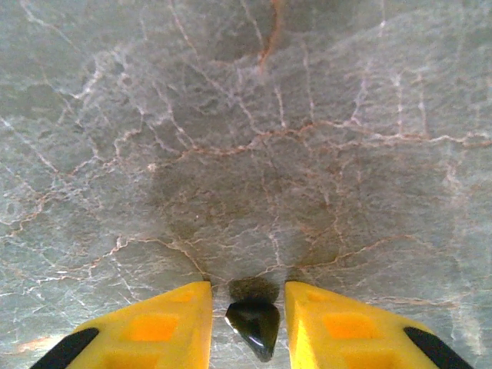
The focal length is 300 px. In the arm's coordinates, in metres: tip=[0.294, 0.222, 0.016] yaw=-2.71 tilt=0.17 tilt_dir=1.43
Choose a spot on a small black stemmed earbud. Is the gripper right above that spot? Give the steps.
Small black stemmed earbud: at (254, 323)
Going straight down, the gripper lands at: (250, 295)
Gap right in the picture ≈ 0.002 m
Gap up in the picture ≈ -0.003 m
Picture right, in the arm's axes = (cos(yaw), sin(yaw)) = (cos(-2.71), sin(-2.71)) = (-0.908, -0.418)
Picture up, in the arm's axes = (-sin(yaw), cos(yaw)) = (0.418, -0.908)
Move = gap right * picture right + gap up * picture up = 0.002 * (-0.908, -0.418) + (-0.003) * (0.418, -0.908) = (-0.003, 0.002) m
Target = tip + move = (0.294, 0.222) + (-0.003, 0.002) = (0.291, 0.224) m
Length of the move = sqrt((-0.003)^2 + 0.002^2) = 0.004 m
Lined up (within 0.02 m)? 0.004 < 0.02, so yes
